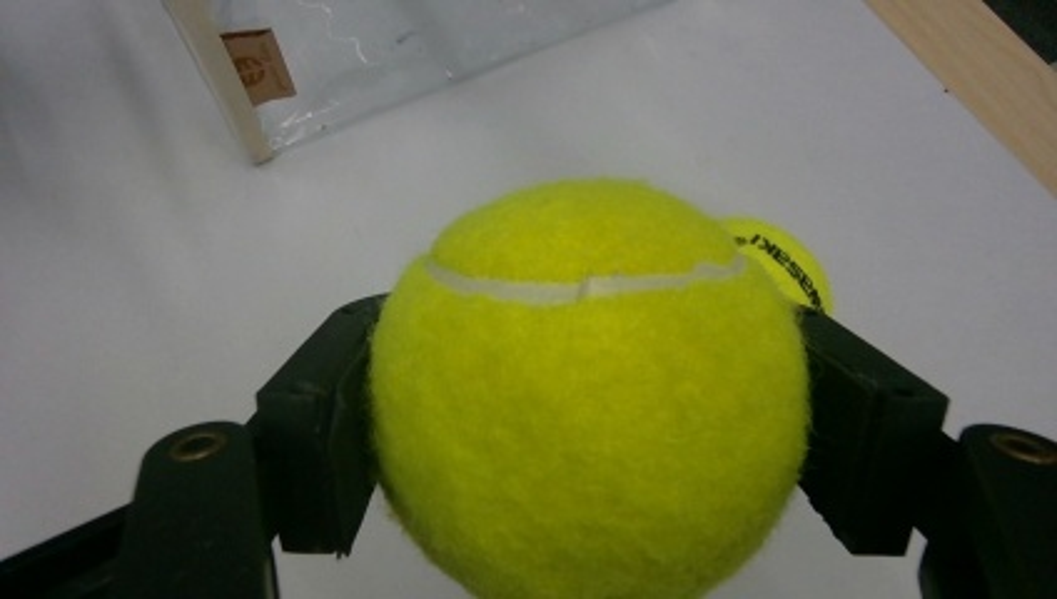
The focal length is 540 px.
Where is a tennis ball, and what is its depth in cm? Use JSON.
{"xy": [589, 368], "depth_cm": 6.3}
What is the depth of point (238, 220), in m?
0.229
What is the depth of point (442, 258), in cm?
7.7
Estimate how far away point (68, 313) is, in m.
0.212
